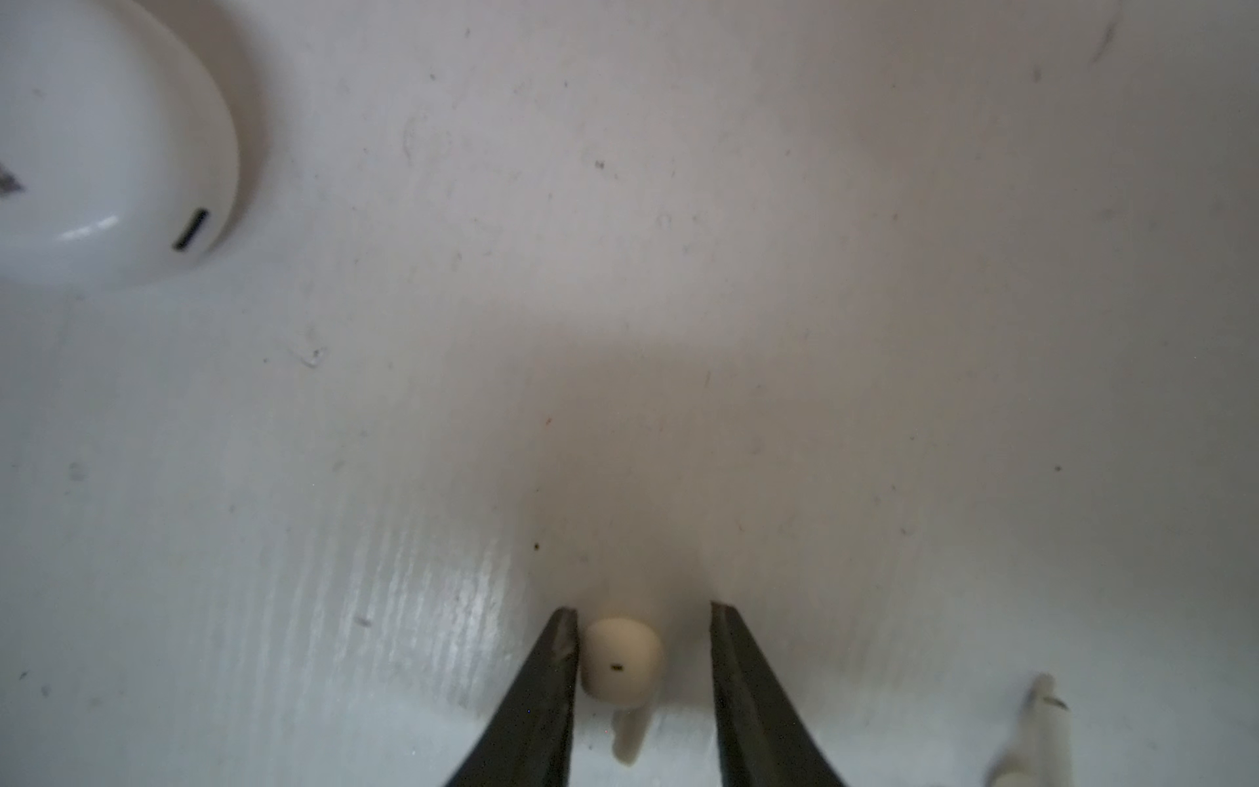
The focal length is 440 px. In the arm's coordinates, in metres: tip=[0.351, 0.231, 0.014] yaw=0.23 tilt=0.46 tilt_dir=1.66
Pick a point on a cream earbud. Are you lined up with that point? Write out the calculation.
Cream earbud: at (622, 664)
Spot straight below the gripper: (642, 636)
Offset right in the picture ≈ -0.004 m
Offset up in the picture ≈ -0.004 m
Picture right, in the arm's axes = (cos(yaw), sin(yaw)) = (cos(0.23), sin(0.23)) = (0.974, 0.228)
Picture up, in the arm's axes = (-sin(yaw), cos(yaw)) = (-0.228, 0.974)
Move = offset right × picture right + offset up × picture up = -0.004 × (0.974, 0.228) + (-0.004) × (-0.228, 0.974) = (-0.003, -0.005) m
Target = tip + move = (0.351, 0.231) + (-0.003, -0.005) = (0.348, 0.226) m
Length of the move = √((-0.003)² + (-0.005)²) = 0.006 m
Lined up (within 0.02 m)? 0.006 < 0.02, so yes
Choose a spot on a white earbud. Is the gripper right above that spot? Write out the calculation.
White earbud: at (1036, 722)
Spot straight below the gripper: (642, 636)
Offset right in the picture ≈ 0.095 m
Offset up in the picture ≈ -0.023 m
Picture right, in the arm's axes = (cos(yaw), sin(yaw)) = (cos(0.23), sin(0.23)) = (0.974, 0.228)
Picture up, in the arm's axes = (-sin(yaw), cos(yaw)) = (-0.228, 0.974)
Move = offset right × picture right + offset up × picture up = 0.095 × (0.974, 0.228) + (-0.023) × (-0.228, 0.974) = (0.098, -0.001) m
Target = tip + move = (0.351, 0.231) + (0.098, -0.001) = (0.449, 0.230) m
Length of the move = √(0.098² + (-0.001)²) = 0.098 m
Lined up (within 0.02 m)? 0.098 ≥ 0.02, so no
